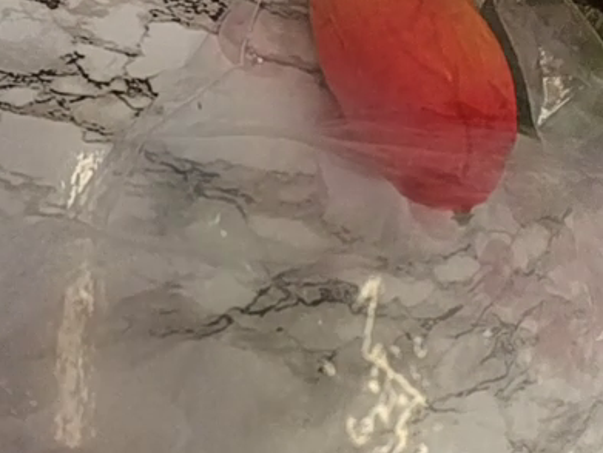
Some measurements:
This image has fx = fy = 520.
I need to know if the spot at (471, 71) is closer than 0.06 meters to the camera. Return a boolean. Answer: false
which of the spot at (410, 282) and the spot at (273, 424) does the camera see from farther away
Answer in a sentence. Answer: The spot at (410, 282) is more distant.
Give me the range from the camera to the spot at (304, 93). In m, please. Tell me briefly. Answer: 0.156 meters, roughly.
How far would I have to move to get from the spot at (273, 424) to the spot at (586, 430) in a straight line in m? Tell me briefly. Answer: Somewhere around 0.161 meters.
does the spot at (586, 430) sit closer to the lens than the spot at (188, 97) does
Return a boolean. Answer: false
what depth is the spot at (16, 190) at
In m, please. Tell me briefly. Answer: Somewhere near 0.106 meters.
